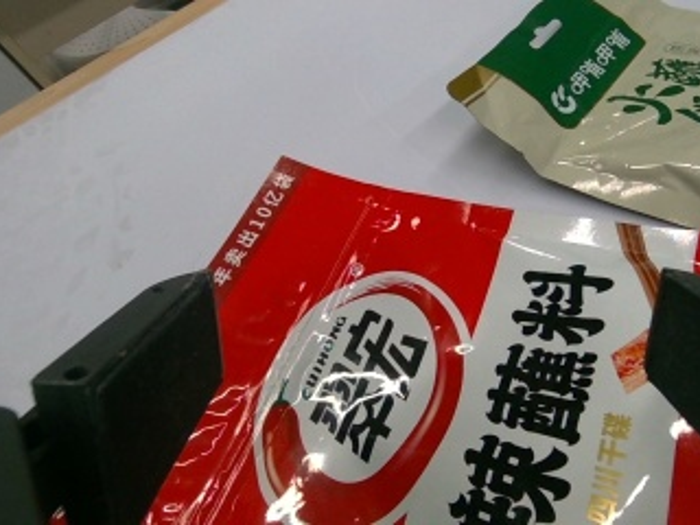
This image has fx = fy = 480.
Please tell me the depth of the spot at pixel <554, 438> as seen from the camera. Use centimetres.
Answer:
That's 11.9 cm.
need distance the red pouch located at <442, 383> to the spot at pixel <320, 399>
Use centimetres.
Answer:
Approximately 4.0 cm.
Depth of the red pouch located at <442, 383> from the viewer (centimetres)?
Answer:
Depth: 14.2 cm.
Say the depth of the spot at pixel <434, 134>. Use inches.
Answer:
About 8.3 in.
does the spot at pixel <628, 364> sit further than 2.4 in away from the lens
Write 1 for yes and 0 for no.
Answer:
1
